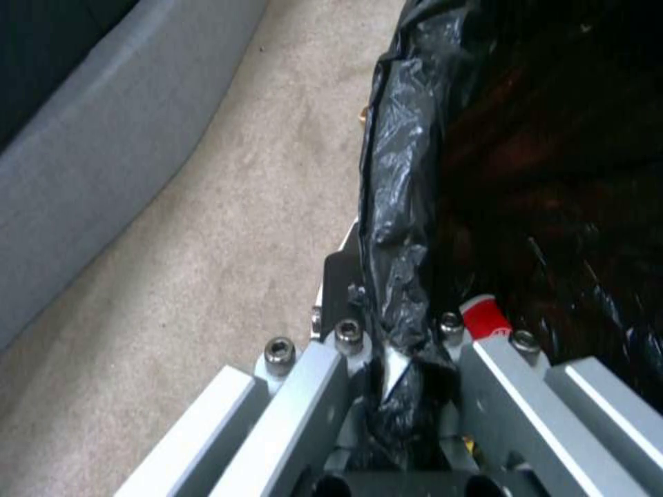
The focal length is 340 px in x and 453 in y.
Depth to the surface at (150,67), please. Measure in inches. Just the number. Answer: 18.6
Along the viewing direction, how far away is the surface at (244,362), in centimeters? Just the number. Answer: 43.0
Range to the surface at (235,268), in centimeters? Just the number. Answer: 49.1
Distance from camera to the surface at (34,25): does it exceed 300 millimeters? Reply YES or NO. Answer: YES
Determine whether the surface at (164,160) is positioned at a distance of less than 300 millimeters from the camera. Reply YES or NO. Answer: NO
